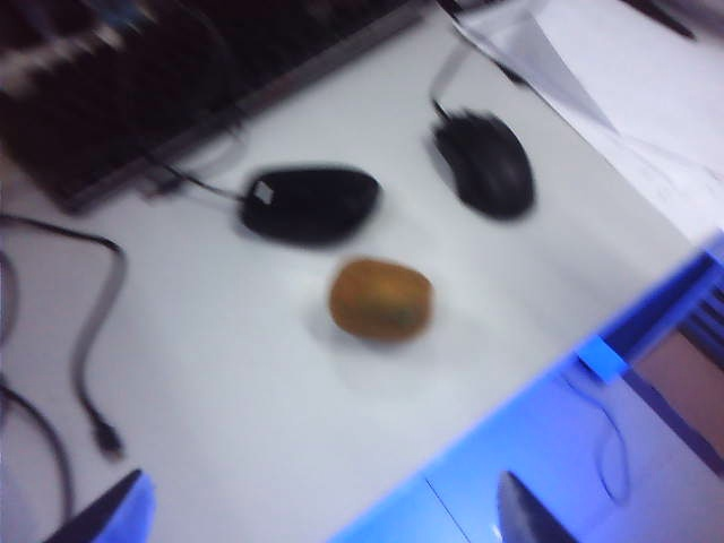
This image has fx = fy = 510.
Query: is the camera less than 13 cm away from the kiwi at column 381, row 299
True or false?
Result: false
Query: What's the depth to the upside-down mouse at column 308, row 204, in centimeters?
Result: around 38 cm
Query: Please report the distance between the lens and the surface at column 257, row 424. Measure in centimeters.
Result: around 32 cm
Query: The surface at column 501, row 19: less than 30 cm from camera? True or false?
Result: false
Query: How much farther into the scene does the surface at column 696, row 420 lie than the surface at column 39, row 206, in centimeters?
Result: around 70 cm
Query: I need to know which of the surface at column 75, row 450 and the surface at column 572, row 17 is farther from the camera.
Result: the surface at column 572, row 17
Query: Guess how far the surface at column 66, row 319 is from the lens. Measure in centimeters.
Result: around 36 cm
